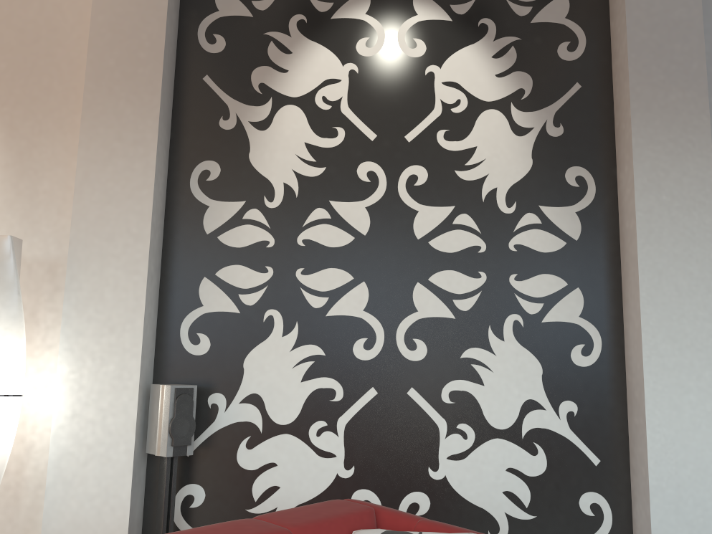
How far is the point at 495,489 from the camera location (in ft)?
10.3

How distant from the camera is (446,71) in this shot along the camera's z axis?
11.5 feet

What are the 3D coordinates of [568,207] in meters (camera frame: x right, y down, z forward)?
(1.12, -0.31, 3.37)

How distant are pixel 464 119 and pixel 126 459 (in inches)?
95.5

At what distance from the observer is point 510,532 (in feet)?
10.2

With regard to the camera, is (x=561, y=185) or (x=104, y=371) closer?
(x=104, y=371)

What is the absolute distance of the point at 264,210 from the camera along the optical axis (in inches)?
133

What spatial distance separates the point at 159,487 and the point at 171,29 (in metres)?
2.35

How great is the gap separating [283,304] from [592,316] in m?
1.59

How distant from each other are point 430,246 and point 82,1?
2.38 metres

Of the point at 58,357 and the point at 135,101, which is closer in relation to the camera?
the point at 58,357

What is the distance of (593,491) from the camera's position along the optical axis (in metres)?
3.13

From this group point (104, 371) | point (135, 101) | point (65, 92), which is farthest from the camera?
point (65, 92)

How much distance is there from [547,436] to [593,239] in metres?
1.04

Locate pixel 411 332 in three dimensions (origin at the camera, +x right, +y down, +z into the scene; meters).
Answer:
(0.28, 0.34, 3.26)

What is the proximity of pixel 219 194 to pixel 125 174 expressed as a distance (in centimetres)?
48

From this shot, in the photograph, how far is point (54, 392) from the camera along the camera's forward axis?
3.02m

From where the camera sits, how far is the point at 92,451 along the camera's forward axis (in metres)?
2.97

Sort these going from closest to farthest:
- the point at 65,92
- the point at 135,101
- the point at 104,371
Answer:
the point at 104,371 < the point at 135,101 < the point at 65,92

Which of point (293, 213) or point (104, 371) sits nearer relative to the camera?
point (104, 371)

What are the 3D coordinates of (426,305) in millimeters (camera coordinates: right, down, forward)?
(363, 200, 3285)

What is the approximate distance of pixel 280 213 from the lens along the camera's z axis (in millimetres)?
3365

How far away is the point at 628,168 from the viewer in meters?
3.26
